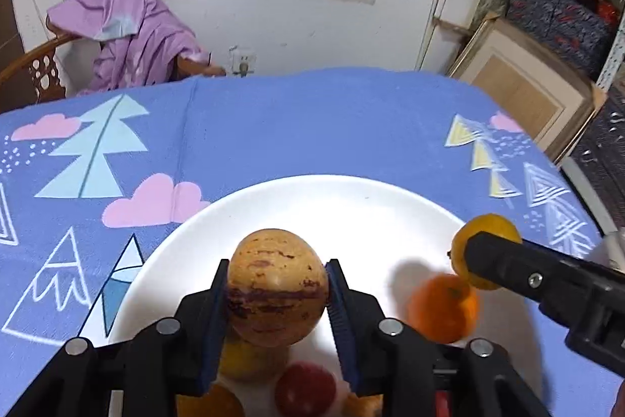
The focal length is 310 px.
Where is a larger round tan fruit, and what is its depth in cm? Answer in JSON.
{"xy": [276, 275], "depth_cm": 9.7}
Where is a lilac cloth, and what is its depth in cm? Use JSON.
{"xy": [144, 36], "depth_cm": 66.9}
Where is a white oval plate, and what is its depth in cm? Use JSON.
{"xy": [390, 238], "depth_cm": 20.9}
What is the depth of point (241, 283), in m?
0.099
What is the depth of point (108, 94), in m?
0.315
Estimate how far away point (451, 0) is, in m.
0.986
